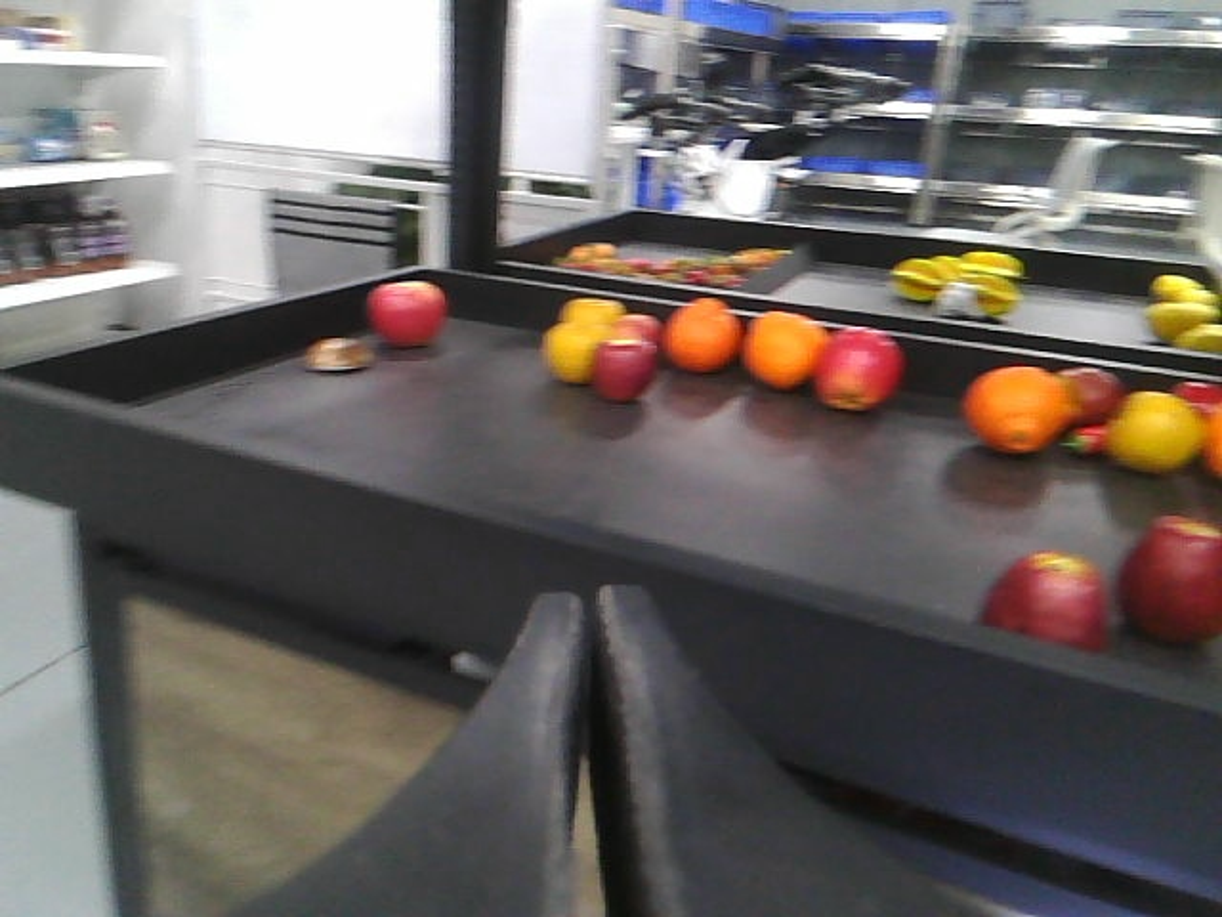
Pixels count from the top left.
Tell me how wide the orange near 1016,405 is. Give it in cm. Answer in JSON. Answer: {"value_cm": 9}
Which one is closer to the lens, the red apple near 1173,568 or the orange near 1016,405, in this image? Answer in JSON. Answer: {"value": "red apple"}
